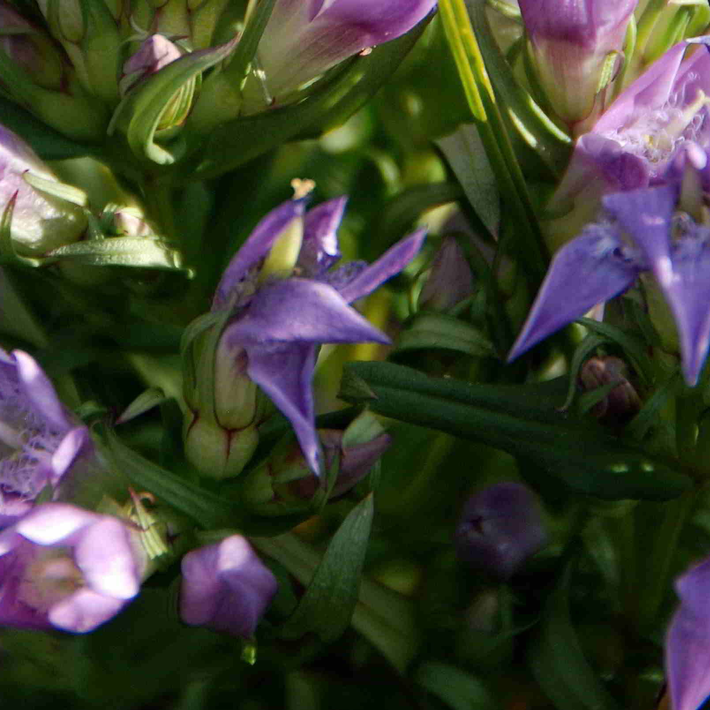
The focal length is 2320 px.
the green leaf at <515, 428> distance from lens: 6.5 in.
